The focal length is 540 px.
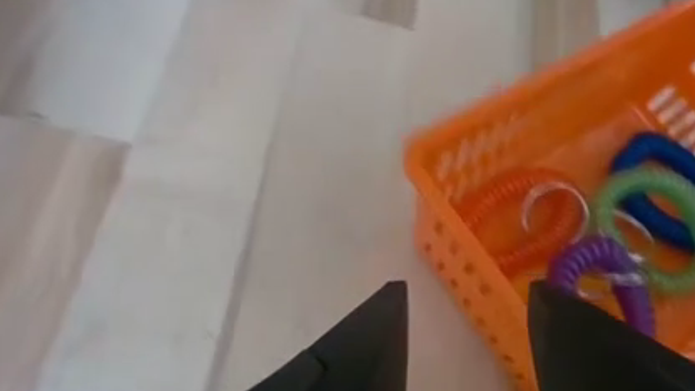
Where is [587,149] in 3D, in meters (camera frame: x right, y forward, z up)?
(0.101, 0.216, 0.019)

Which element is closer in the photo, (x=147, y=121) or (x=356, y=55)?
(x=147, y=121)

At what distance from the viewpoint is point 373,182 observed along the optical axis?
0.657 ft

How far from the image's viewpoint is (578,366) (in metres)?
0.076

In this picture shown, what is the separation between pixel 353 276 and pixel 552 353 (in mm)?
103

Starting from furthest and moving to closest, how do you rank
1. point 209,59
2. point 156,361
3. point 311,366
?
point 209,59, point 156,361, point 311,366

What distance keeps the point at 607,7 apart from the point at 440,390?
20.9cm

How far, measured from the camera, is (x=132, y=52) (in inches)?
8.27

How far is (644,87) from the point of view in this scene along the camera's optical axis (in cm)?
21.6

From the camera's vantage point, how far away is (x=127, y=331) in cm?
16.9

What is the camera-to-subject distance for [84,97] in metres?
0.200

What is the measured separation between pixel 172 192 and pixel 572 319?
144 millimetres

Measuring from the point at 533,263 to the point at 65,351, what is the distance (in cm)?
14.8

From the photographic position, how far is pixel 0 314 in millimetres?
167

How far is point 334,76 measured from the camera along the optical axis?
0.715 feet

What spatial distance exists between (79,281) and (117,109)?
6.1cm

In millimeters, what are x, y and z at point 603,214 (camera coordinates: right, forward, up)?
(97, 193, -7)

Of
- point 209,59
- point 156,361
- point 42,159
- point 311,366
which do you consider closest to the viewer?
point 311,366

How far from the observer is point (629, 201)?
0.199 m

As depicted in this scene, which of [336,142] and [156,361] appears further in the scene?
[336,142]

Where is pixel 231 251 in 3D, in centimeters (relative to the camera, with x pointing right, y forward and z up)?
(-3.7, 18.3, -1.8)

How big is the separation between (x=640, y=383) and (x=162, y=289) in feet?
0.483
